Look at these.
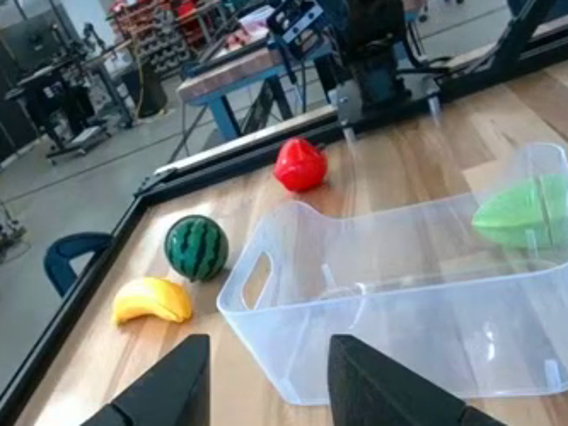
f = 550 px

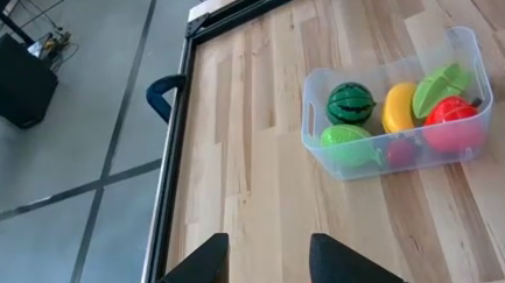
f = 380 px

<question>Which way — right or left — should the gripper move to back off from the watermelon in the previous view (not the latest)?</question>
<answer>Right.</answer>
